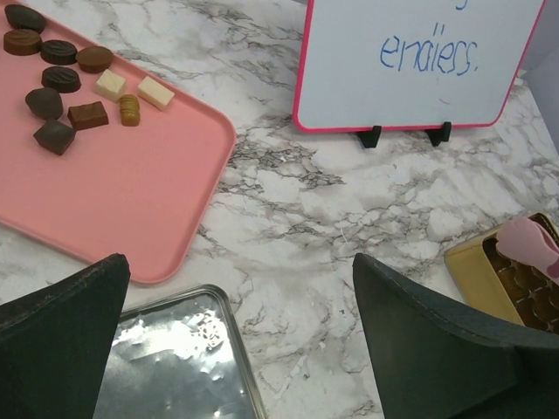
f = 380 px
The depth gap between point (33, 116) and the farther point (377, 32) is 11.4 cm.
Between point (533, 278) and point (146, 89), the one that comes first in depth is point (146, 89).
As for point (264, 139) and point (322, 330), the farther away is point (264, 139).
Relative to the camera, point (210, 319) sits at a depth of 35.4 cm.
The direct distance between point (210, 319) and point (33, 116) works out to 26.1 cm.
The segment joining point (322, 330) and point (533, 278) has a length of 31.4 cm.
